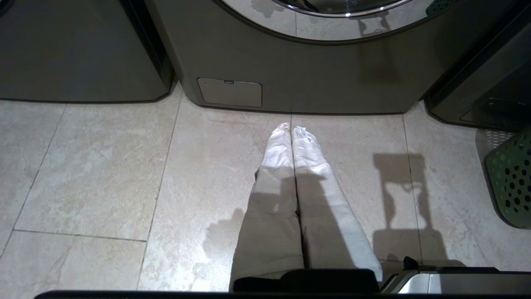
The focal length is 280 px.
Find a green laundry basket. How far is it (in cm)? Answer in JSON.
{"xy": [507, 160], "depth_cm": 64.3}
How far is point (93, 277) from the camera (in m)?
0.630
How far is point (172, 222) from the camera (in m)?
0.676
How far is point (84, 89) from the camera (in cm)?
72.3
